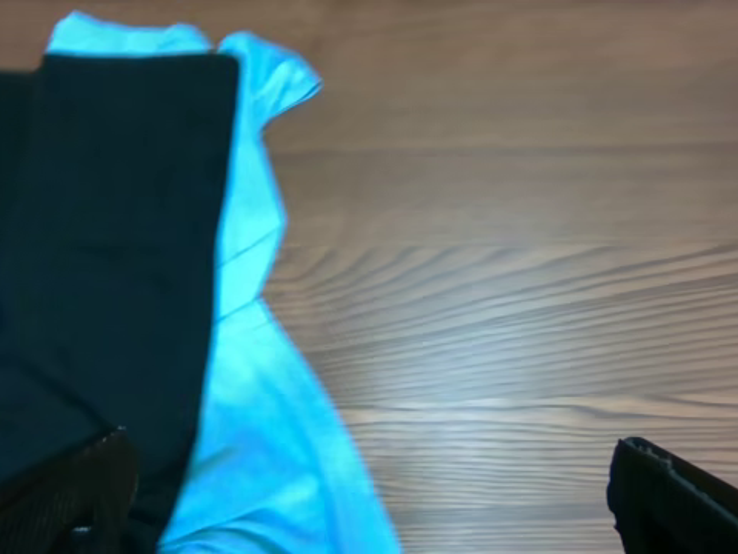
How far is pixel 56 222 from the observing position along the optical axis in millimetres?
381

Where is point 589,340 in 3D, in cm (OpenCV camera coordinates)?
(16.9, 4.9, 37.9)

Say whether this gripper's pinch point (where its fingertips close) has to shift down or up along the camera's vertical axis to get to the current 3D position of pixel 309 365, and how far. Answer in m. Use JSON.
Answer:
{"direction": "down", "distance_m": 0.032}

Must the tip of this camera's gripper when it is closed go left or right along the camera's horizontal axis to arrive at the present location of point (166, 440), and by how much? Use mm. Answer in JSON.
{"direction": "left", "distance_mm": 136}

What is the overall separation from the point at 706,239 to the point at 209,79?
1.391 feet

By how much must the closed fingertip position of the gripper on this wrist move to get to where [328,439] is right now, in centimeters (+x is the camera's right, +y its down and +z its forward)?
(-2.9, 8.1, 25.9)

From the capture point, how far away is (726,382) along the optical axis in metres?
0.371

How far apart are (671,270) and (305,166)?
0.310 meters

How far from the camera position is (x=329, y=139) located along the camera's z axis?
428 millimetres

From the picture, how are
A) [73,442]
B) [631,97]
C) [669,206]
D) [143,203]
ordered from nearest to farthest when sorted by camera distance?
1. [73,442]
2. [143,203]
3. [669,206]
4. [631,97]

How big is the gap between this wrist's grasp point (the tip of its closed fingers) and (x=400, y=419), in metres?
0.277

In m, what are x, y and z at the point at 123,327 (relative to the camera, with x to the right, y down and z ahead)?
(-0.174, 0.036, 0.356)

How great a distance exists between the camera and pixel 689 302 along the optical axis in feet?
1.275

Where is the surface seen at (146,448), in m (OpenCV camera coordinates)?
(-0.147, 0.114, 0.331)

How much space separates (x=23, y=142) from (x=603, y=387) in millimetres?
496

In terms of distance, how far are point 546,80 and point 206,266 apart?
336 mm

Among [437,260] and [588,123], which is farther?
[588,123]

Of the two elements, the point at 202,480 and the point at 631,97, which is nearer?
the point at 202,480

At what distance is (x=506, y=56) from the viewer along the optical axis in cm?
45.4

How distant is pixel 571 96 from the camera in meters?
0.442

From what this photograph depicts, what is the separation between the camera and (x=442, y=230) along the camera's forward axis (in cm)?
40.5

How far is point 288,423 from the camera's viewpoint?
1.169ft

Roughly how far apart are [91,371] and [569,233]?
14.74 inches

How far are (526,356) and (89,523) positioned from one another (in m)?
0.337

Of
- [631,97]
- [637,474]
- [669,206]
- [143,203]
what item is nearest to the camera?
[637,474]

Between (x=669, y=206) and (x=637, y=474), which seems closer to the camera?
(x=637, y=474)

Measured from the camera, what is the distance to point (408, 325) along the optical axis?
38.2 cm
